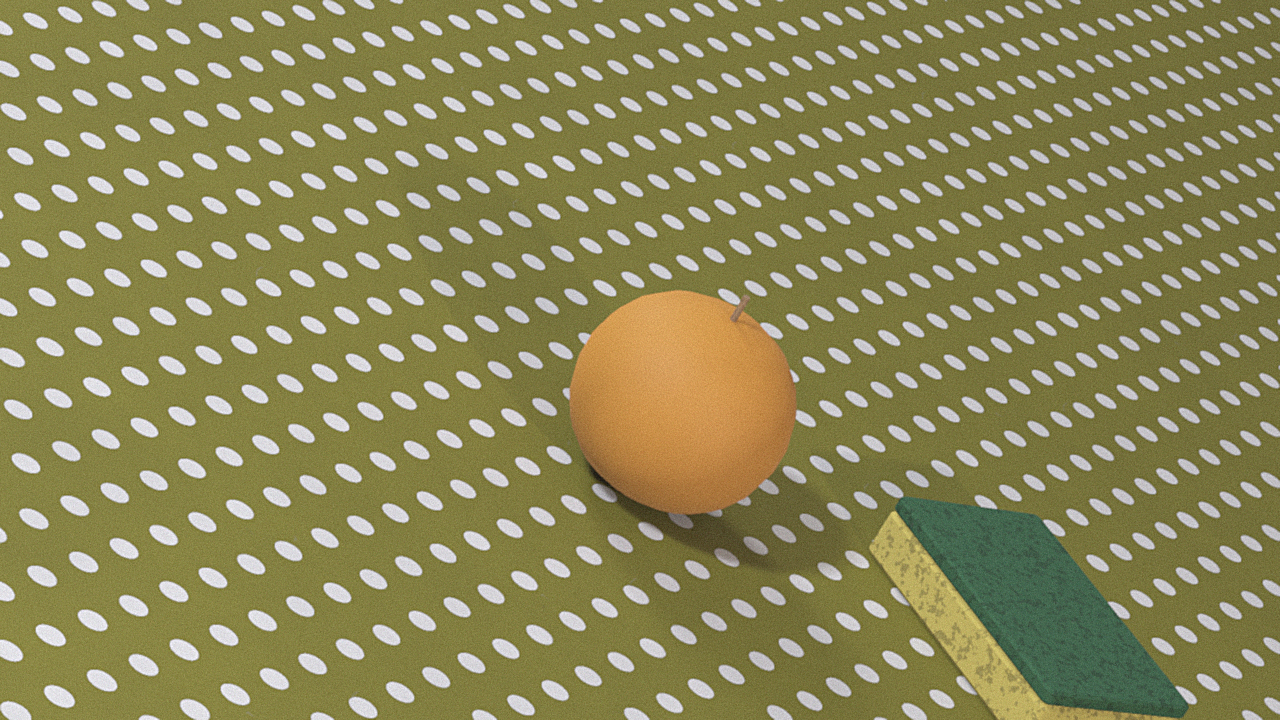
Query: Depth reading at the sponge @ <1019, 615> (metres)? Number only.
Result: 1.79
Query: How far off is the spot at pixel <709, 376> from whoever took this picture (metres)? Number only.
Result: 1.74
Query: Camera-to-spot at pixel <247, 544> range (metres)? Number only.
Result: 1.62
